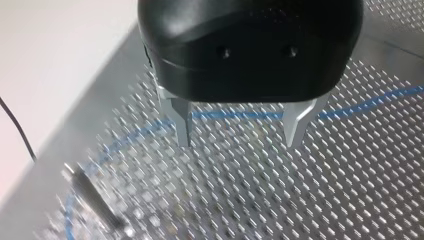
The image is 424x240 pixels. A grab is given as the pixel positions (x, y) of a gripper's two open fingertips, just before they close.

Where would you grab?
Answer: [[66, 205], [107, 178]]

